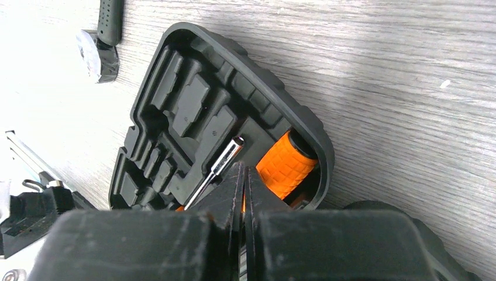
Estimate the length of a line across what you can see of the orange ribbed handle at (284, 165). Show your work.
True size ≈ 2.3 cm
Endpoints: (269, 150), (300, 181)
Size in the image = √((300 − 269)² + (181 − 150)²) = 44 px
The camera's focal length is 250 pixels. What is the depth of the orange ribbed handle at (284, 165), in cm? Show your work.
Depth = focal length × true size ÷ size in the image = 250 × 2.3 ÷ 44 = 13.1 cm
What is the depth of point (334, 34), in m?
0.14
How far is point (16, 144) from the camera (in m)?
0.59
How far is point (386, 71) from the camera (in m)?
0.13
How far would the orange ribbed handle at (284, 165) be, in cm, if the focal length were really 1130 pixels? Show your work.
Depth = focal length × true size ÷ size in the image = 1130 × 2.3 ÷ 44 = 59.1 cm
